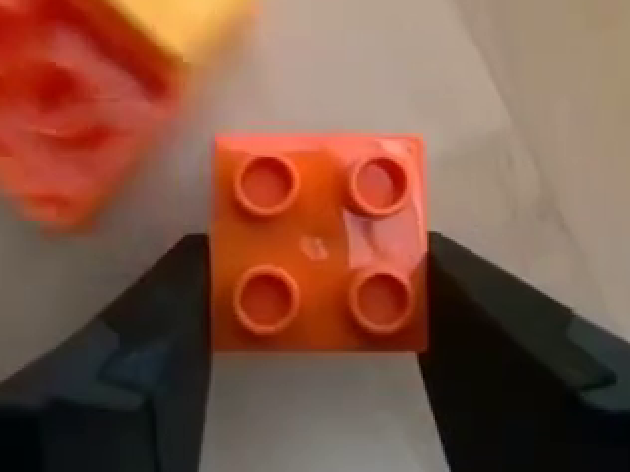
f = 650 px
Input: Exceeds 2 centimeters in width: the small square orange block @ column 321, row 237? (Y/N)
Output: Y
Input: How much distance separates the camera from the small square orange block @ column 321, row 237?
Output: Close to 0.092 meters.
